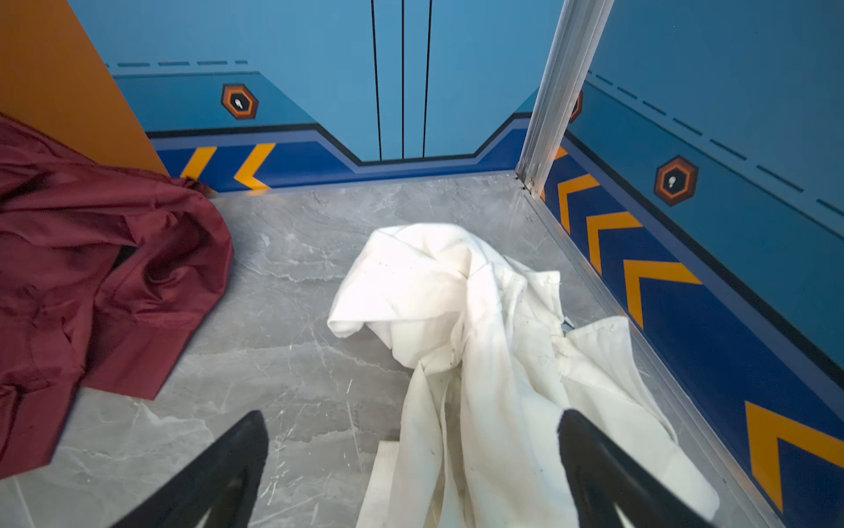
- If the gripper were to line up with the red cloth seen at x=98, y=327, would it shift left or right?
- Left, I think.
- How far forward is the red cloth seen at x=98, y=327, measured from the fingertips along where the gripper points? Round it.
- The red cloth seen at x=98, y=327: 6 in.
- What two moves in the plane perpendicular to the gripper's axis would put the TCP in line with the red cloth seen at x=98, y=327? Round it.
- It's 11 in left and 4 in down in the gripper's frame.
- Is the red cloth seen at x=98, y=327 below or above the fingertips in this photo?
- The red cloth seen at x=98, y=327 appears above the fingertips in the photo.
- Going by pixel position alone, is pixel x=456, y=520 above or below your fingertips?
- Pixel x=456, y=520 appears below the fingertips in the picture.
